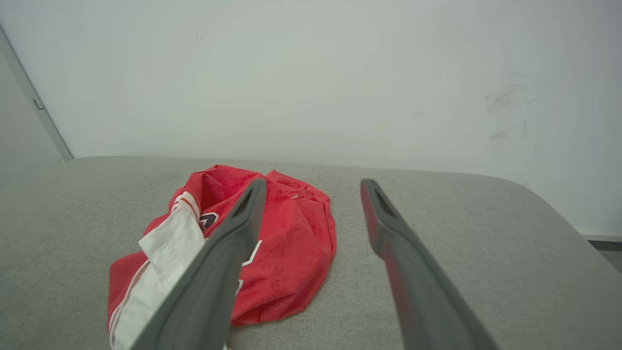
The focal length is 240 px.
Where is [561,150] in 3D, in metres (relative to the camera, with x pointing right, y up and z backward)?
(0.650, 0.055, -0.579)

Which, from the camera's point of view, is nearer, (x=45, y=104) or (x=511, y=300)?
(x=511, y=300)

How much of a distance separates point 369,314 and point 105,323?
0.883 ft

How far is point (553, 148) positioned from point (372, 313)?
694mm

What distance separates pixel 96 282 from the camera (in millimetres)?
266

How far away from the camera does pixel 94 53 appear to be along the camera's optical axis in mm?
654

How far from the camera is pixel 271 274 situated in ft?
0.712

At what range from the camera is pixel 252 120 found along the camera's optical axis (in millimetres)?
676

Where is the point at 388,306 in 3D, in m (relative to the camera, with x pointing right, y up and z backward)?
(0.080, -0.137, -0.238)

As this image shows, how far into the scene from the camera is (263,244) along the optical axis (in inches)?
9.09

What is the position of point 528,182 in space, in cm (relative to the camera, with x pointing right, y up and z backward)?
(60.8, -2.8, -63.4)

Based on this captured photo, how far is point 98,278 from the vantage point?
0.270 m

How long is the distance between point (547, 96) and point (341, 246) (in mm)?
627

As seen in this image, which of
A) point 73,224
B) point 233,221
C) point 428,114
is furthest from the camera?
point 428,114

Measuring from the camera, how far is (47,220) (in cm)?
36.3

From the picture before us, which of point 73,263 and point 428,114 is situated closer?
point 73,263

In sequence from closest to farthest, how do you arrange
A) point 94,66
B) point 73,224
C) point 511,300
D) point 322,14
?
point 511,300 < point 73,224 < point 322,14 < point 94,66

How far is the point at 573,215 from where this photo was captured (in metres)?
0.659

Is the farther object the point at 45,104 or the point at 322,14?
the point at 45,104

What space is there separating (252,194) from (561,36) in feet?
2.417

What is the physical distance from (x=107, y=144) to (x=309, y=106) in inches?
28.99

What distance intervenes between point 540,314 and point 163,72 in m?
0.878

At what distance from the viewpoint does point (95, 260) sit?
29.1 cm
